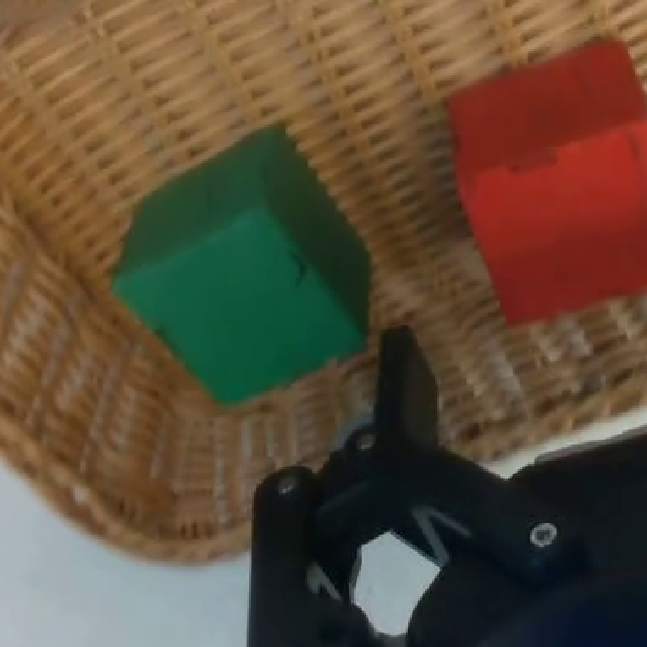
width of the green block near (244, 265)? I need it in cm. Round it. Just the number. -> 6
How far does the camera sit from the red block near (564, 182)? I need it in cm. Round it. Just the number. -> 26
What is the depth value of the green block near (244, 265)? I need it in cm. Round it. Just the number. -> 27
